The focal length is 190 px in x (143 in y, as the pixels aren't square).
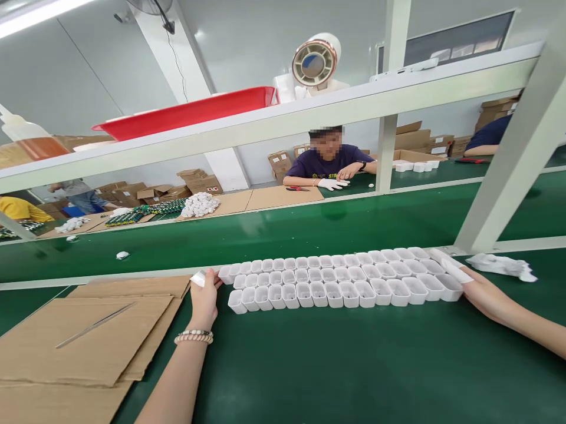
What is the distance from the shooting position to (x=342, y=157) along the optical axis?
1168mm

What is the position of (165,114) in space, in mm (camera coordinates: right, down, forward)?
(-199, -219, 305)

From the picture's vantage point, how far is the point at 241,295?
0.38 metres

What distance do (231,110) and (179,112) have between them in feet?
0.29

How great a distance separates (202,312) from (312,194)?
79.3 cm

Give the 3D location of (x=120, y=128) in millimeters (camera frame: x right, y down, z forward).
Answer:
(-290, -198, 313)

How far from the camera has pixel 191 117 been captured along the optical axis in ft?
1.02

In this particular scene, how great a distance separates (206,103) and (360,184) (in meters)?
0.86

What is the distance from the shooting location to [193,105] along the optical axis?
30.3 cm

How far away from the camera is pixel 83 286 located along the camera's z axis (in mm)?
544

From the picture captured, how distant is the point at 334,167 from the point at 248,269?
102.3 cm

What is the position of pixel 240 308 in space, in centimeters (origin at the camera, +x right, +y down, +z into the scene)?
(-8.8, 26.2, 37.3)

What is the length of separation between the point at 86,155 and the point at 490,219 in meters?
0.80

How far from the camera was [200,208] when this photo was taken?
95.0cm

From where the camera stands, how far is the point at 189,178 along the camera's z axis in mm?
3626

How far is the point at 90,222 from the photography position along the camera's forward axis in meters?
1.21

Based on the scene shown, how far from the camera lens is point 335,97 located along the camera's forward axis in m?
0.30

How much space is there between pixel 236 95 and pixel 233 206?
73.5 centimetres
